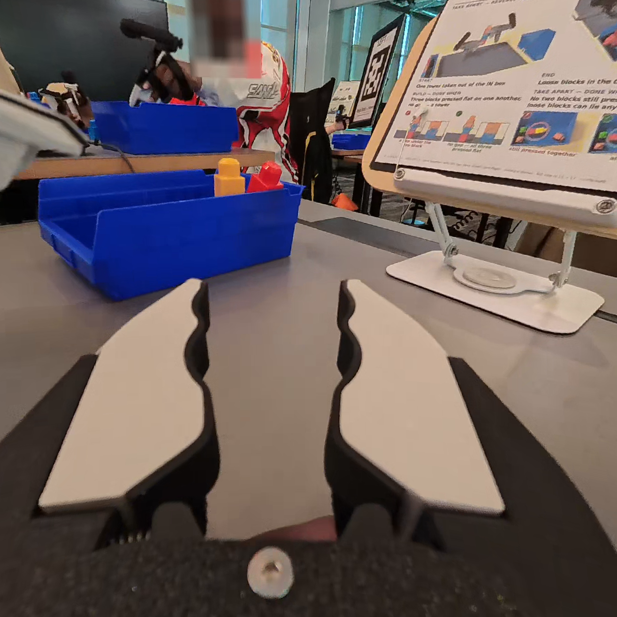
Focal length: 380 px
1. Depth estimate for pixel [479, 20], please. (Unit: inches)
approximately 17.7 in
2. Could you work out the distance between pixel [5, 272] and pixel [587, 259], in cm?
approximately 171.3 cm
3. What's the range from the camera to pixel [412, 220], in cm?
approximately 374.7 cm
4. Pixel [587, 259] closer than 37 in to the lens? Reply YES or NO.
NO
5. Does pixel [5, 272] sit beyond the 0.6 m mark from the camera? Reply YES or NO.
NO
